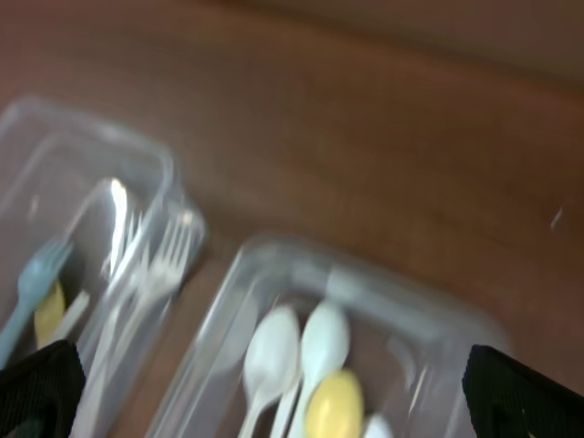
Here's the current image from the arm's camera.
Work out how far the point at 49,315 is from the camera's viewpoint. (Unit: centimeters) Digits only. -> 28.3
Estimate how far from the lens the point at 576,26 is. (Unit: centimeters) Digits only. -> 27.3
what depth is the point at 116,371 at
(Unit: centimeters) Digits only. -> 27.6
Of the point at 275,389 and the point at 105,240, which is a longer way from the camera? -> point at 105,240
Say the depth of the point at 242,147. (Unit: centimeters) Digits only. -> 32.7
How much distance lies between the point at 275,389 and the point at 105,240, point to point? (Unit: centimeters) Digits only. -> 17.6
